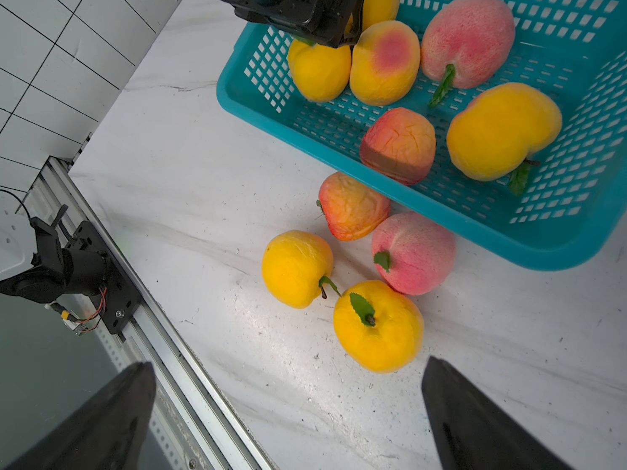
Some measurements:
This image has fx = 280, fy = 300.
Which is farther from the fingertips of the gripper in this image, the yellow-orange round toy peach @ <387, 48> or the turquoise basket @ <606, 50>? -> The turquoise basket.
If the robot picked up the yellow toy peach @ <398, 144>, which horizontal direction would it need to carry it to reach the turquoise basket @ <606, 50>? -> Right.
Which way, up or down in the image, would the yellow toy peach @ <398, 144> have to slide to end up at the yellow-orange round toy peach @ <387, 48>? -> Up.
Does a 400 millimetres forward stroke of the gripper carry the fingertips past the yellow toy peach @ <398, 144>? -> Yes.
